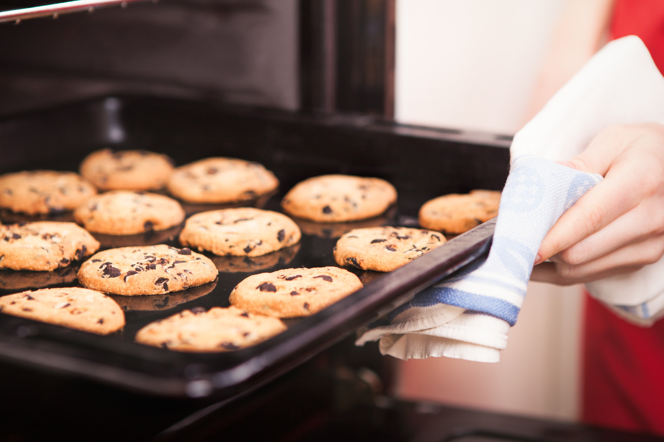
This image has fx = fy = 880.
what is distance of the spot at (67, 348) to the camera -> 37.1 centimeters
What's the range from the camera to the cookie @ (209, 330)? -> 43.9 centimeters
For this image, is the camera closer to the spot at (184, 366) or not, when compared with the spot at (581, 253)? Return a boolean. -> true
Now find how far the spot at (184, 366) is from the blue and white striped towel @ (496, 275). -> 18.9 centimeters
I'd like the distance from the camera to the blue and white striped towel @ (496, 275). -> 46.5 centimeters
